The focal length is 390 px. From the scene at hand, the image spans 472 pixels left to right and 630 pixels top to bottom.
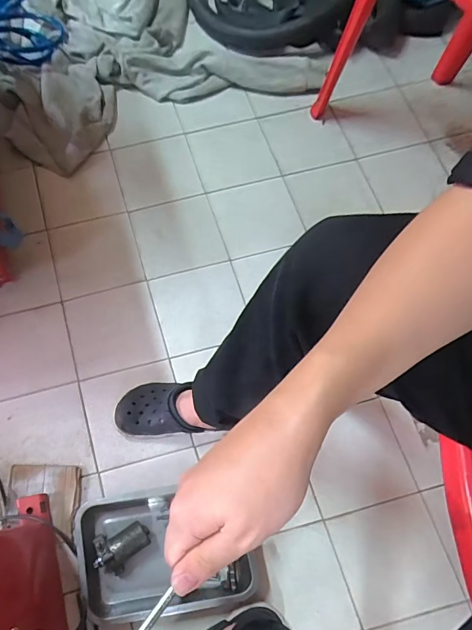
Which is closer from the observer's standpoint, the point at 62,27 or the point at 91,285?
the point at 91,285

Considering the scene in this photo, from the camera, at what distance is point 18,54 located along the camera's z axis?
1159mm

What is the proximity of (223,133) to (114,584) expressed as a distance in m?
1.142

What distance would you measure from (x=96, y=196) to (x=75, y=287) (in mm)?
263

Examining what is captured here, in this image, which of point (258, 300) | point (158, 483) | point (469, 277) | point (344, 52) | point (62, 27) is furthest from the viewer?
point (62, 27)

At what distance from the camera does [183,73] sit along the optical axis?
1.243m

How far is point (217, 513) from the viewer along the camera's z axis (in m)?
0.195

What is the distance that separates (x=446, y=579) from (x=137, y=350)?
75.0 centimetres

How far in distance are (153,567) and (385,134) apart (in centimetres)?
122.9

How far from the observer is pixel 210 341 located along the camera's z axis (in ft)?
2.856

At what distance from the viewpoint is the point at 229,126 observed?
1.202 m

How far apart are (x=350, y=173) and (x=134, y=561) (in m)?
1.075

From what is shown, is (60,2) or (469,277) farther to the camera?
(60,2)

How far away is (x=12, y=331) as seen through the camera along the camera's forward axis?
825 mm

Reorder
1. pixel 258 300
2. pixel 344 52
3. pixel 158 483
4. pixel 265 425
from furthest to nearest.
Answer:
pixel 344 52 → pixel 158 483 → pixel 258 300 → pixel 265 425

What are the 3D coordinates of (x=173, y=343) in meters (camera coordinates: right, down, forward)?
(-0.145, 0.071, 0.859)

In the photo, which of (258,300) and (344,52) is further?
(344,52)

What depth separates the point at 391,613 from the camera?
0.661 meters

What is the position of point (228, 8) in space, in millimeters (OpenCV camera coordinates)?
(-48, -877, 1388)

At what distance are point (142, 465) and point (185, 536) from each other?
0.580 m

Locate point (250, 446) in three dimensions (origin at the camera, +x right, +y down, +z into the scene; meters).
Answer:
(0.007, 0.074, 0.207)

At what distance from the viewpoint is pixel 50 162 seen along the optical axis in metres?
1.071

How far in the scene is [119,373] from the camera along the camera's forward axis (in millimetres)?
816
